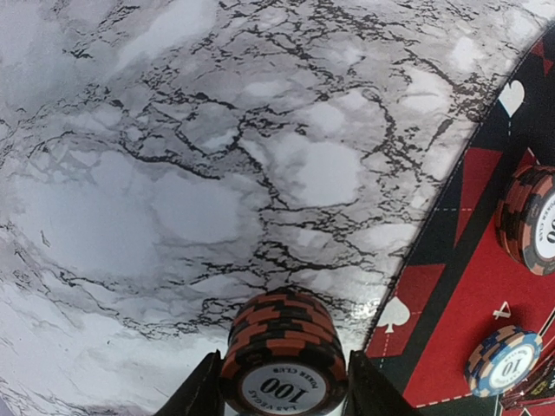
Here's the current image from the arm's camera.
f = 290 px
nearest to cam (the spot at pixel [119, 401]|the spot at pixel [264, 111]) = The spot at pixel [264, 111].
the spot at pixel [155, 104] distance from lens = 0.087 meters.
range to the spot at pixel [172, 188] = 0.094 meters.
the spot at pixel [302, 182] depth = 0.093 meters.
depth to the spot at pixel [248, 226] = 0.097 meters.
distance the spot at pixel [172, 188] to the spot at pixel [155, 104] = 0.029 meters.
